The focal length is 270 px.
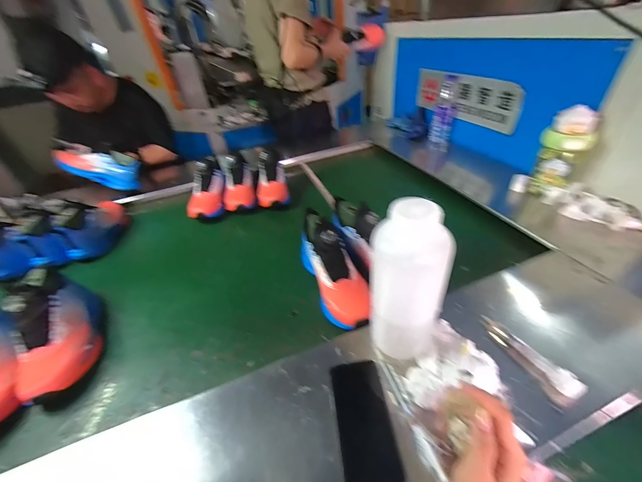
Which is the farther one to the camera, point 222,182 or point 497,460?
point 222,182

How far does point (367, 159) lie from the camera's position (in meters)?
1.072

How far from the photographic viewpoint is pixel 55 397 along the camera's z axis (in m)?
0.441

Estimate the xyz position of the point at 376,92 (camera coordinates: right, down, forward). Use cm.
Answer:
(29.1, -78.2, 142.1)

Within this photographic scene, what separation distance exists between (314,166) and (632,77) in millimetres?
878

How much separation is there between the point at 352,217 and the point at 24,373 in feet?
2.100

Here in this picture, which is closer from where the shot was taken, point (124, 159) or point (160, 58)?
point (124, 159)

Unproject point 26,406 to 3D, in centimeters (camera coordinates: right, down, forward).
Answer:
(-46.9, 26.3, 43.0)

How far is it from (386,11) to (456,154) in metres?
1.388

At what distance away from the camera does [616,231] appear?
582 millimetres

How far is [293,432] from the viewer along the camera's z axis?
1.189ft

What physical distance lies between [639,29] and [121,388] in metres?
1.159

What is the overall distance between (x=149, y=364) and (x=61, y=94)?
1039 mm

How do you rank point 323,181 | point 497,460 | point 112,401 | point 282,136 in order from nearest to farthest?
point 497,460 → point 112,401 → point 323,181 → point 282,136

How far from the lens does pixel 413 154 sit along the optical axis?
3.965 ft

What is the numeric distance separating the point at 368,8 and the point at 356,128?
722 millimetres

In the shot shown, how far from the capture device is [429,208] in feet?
0.967

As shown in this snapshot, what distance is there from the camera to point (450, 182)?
43.96 inches

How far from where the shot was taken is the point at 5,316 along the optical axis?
0.479 m

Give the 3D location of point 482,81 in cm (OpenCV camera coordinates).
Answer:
(51.0, -50.3, 85.4)

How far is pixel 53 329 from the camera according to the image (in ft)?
1.590

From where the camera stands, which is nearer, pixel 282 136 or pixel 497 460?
pixel 497 460

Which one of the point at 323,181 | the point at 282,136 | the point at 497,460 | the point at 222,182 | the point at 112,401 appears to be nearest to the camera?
the point at 497,460
